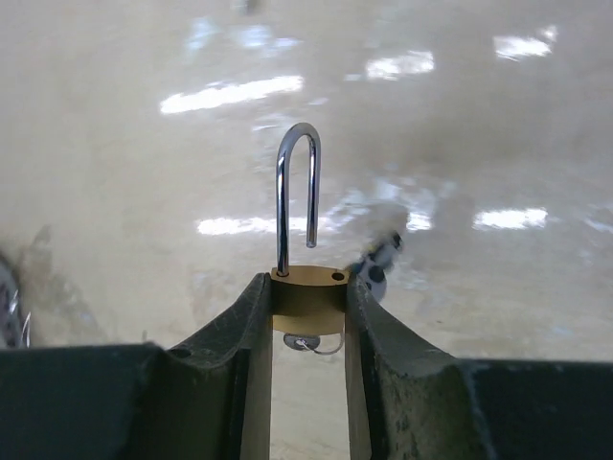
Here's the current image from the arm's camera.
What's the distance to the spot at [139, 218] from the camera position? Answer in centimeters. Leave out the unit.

29.3

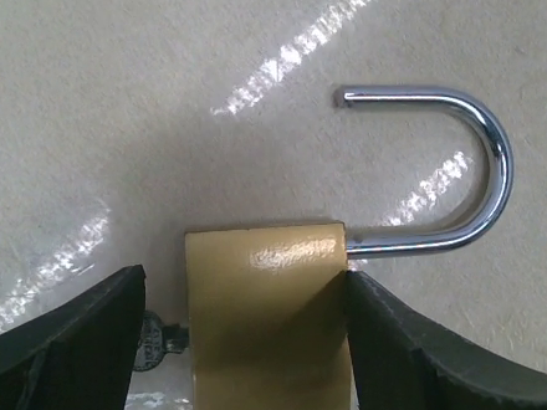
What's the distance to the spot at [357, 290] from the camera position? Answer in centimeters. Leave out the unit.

12.9

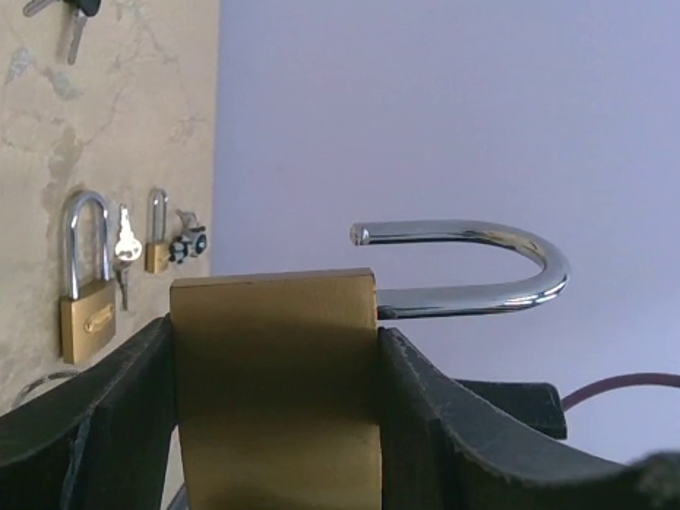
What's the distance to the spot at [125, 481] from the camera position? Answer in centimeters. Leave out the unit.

9.1

